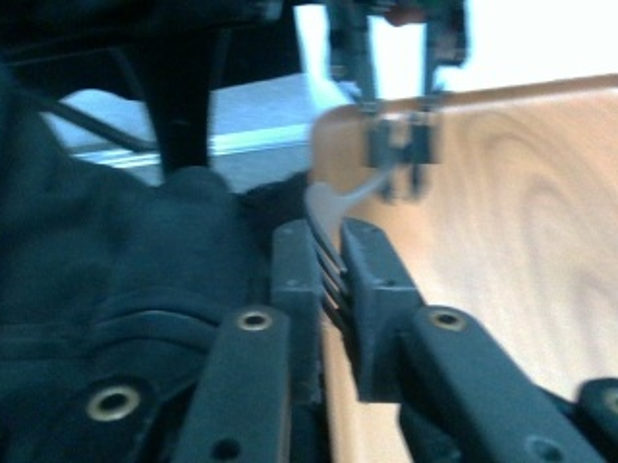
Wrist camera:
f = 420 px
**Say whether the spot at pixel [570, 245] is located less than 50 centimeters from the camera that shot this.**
yes

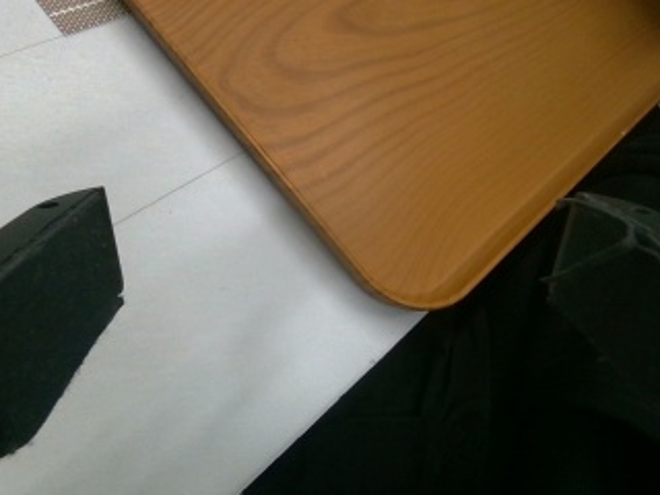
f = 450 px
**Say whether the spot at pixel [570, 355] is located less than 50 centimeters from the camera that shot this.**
yes

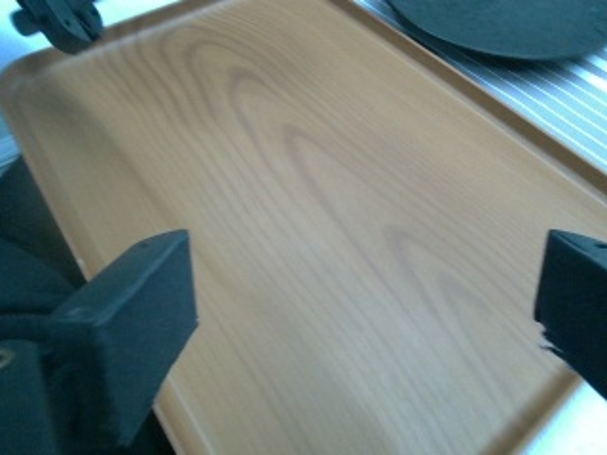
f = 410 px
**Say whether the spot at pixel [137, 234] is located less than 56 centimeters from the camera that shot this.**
yes

